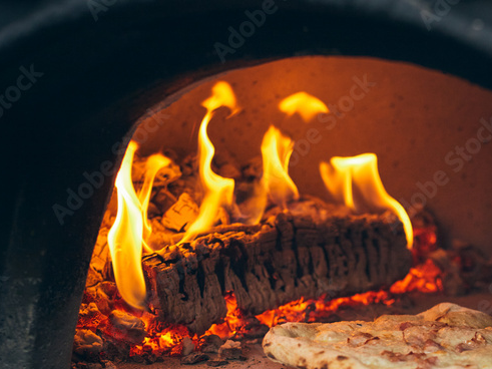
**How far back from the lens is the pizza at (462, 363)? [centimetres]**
The camera is 86.2 cm from the pizza at (462, 363).

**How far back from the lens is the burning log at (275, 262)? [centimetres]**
The camera is 117.6 cm from the burning log at (275, 262).

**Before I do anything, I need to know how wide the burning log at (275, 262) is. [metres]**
Close to 0.100 m.

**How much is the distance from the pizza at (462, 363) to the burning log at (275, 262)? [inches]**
About 14.8 in apart.

